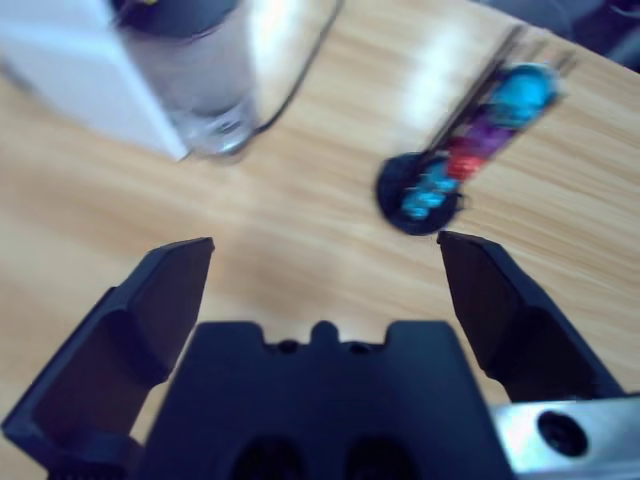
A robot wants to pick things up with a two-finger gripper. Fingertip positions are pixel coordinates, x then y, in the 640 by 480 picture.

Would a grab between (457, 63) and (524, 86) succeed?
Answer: Yes

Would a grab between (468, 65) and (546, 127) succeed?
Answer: Yes

